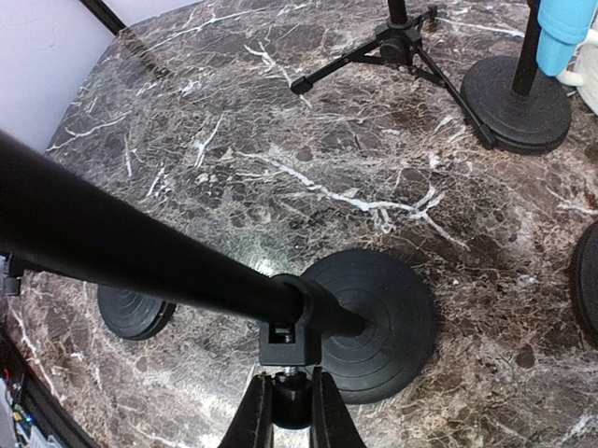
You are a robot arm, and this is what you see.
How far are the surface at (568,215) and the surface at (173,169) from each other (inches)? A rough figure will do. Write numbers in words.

fifteen inches

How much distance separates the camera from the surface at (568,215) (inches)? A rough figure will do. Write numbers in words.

seven inches

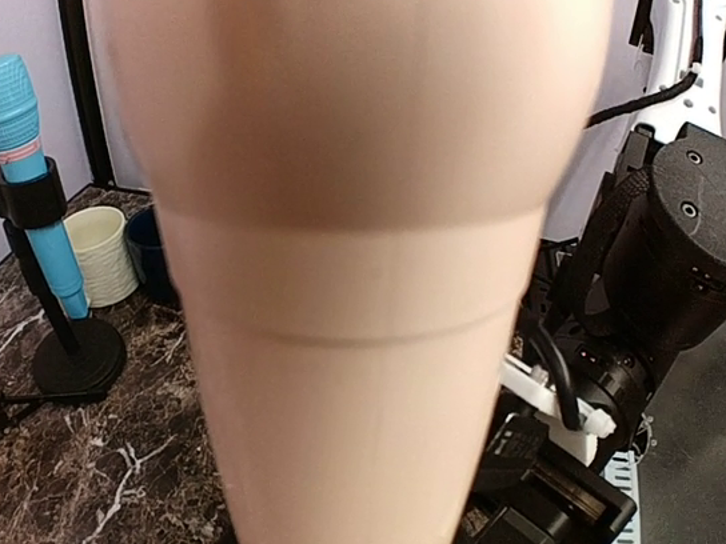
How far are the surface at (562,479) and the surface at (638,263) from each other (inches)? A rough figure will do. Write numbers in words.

three inches

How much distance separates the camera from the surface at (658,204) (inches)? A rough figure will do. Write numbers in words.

five inches

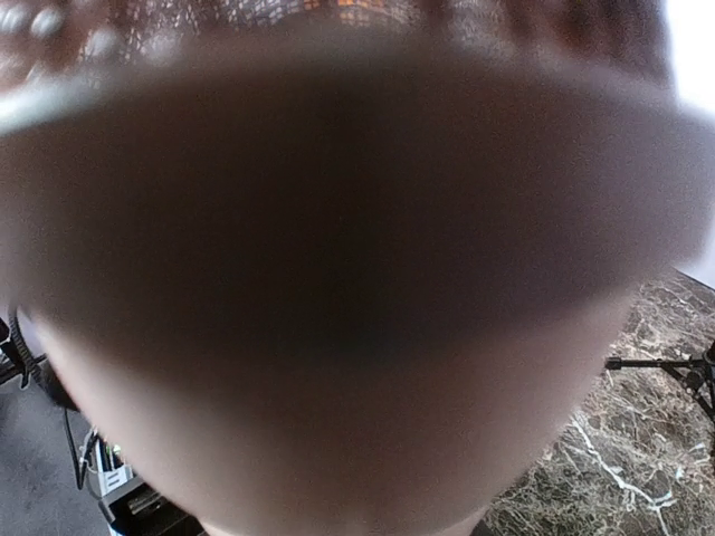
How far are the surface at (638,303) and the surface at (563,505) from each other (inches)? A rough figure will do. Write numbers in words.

twelve inches

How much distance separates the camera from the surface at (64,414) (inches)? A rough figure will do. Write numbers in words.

eighteen inches

